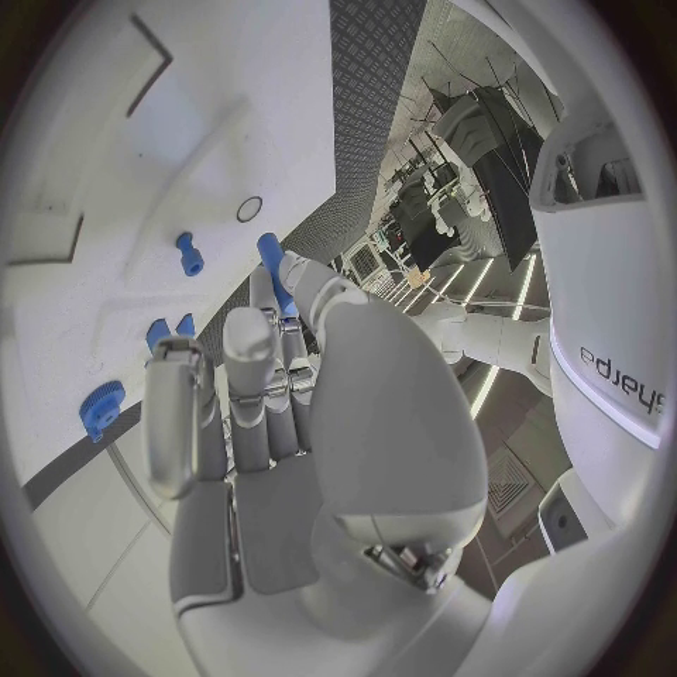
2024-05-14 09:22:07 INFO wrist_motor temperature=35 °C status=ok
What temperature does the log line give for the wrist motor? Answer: 35 °C
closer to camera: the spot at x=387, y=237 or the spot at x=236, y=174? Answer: The spot at x=236, y=174
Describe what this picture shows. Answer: A fisheye view shows a grey and white robotic hand holding a blue cylindrical piece beside a white table with other blue parts on it, with a robot body and a room in the background.
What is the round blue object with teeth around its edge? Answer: It is a blue gear.
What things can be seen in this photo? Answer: There is a robotic hand, a white table, several blue parts including a gear, a white robot body, and a room with bright strips of light.
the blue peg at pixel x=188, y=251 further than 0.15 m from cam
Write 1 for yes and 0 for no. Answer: 0
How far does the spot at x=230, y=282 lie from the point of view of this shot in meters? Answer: Approx. 0.207 m
